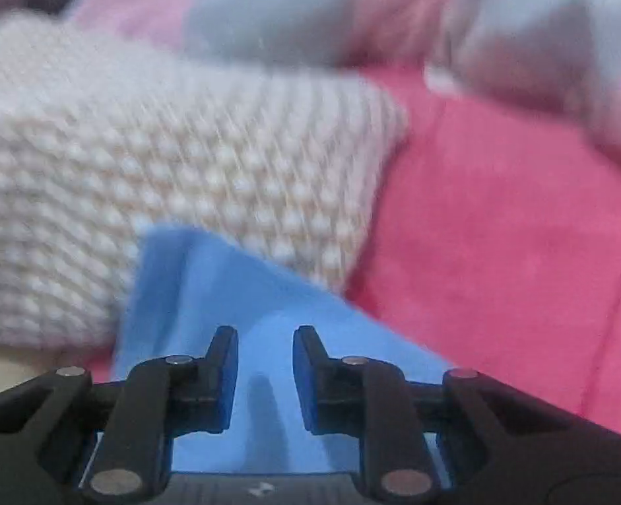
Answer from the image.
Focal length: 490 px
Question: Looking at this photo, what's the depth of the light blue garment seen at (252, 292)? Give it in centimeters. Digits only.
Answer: 17.8

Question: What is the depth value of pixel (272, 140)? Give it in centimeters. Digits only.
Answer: 21.0

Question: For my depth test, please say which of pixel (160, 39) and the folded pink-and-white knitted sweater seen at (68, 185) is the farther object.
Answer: pixel (160, 39)

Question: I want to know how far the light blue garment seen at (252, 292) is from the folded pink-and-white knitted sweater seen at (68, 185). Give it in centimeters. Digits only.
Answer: 9.8

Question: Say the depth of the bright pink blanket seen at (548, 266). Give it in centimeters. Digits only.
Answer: 19.8

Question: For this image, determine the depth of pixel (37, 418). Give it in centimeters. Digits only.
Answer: 6.6

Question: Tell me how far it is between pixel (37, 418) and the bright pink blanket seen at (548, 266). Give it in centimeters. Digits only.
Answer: 19.9

